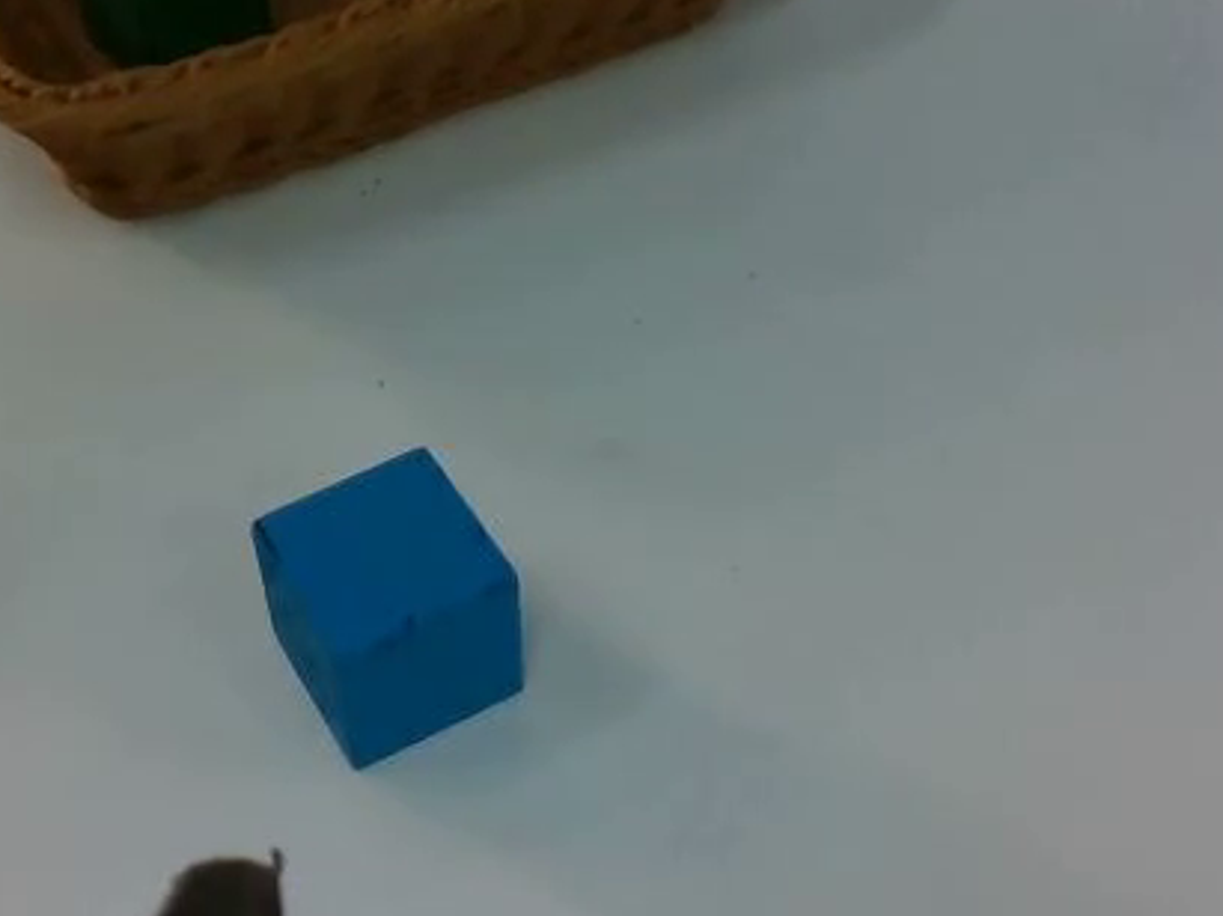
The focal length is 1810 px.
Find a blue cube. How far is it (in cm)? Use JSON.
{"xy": [391, 605], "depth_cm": 42.1}
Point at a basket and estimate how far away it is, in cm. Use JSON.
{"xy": [305, 99], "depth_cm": 56.8}
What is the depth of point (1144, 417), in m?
0.504
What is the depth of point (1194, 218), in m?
0.553
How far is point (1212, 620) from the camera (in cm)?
46.0
